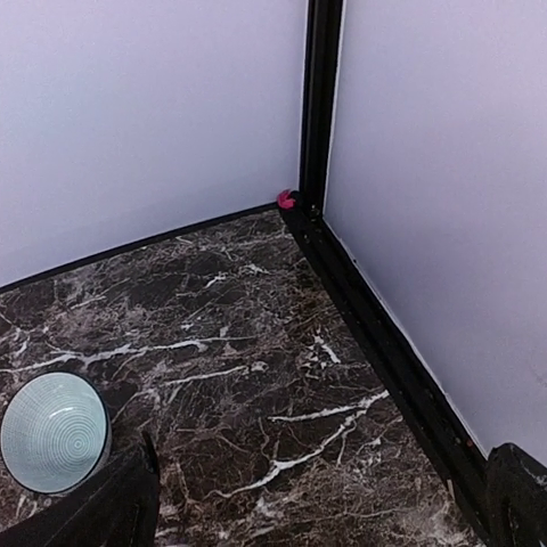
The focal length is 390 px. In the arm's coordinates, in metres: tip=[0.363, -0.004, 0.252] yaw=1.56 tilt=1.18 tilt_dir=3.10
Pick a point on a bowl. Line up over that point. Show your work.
Bowl: pixel (56, 426)
Spot straight below the gripper: (302, 535)
Offset right in the picture ≈ -0.233 m
Offset up in the picture ≈ 0.062 m
Picture right, in the arm's axes = (cos(yaw), sin(yaw)) = (cos(1.56), sin(1.56)) = (0.011, 1.000)
Picture up, in the arm's axes = (-sin(yaw), cos(yaw)) = (-1.000, 0.011)
Move = offset right × picture right + offset up × picture up = -0.233 × (0.011, 1.000) + 0.062 × (-1.000, 0.011) = (-0.065, -0.232) m
Goal = tip + move = (0.363, -0.004) + (-0.065, -0.232) = (0.298, -0.236) m
Distance to move = √((-0.065)² + (-0.232)²) = 0.241 m
Already lined up (within 0.02 m)? 0.241 ≥ 0.02, so no
